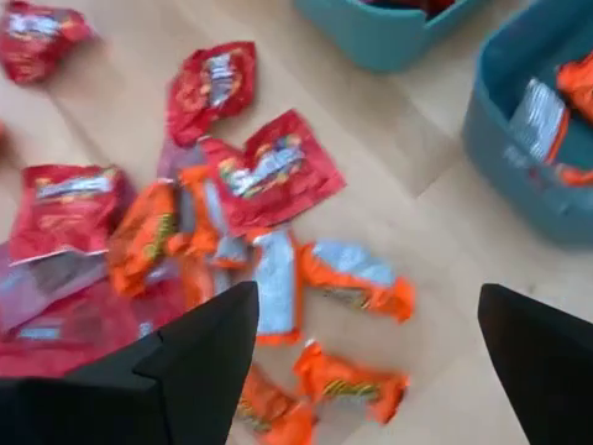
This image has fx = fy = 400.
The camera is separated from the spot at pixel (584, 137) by 9.8 in.
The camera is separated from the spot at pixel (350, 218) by 10.5 in.
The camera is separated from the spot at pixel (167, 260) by 10.4 in.
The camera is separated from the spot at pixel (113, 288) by 10.5 in.
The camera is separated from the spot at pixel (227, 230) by 9.9 in.
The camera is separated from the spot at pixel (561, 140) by 9.8 in.
